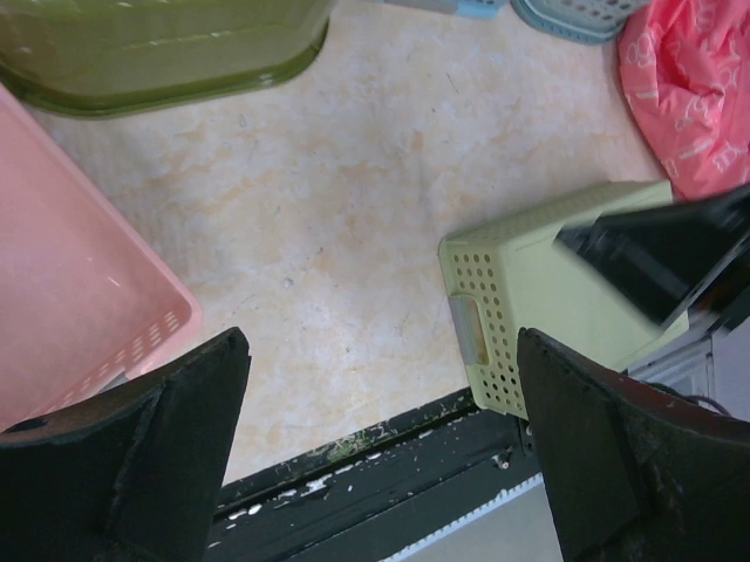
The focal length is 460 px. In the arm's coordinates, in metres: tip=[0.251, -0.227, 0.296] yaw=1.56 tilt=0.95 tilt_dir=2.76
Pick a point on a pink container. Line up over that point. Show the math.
Pink container: pixel (95, 309)
Where the gripper would land: (245, 300)
Gap right in the image ≈ -0.115 m
Gap up in the image ≈ -0.004 m
Image right, in the arm's axes = (cos(yaw), sin(yaw)) = (cos(1.56), sin(1.56)) = (0.011, 1.000)
Image up, in the arm's axes = (-sin(yaw), cos(yaw)) = (-1.000, 0.011)
Move = gap right × image right + gap up × image up = -0.115 × (0.011, 1.000) + (-0.004) × (-1.000, 0.011) = (0.003, -0.115) m
New position = tip + move = (0.251, -0.227) + (0.003, -0.115) = (0.254, -0.342) m
Length of the move = √(0.003² + (-0.115)²) = 0.115 m
Lined up before moving (within 0.02 m)? 0.115 ≥ 0.02, so no
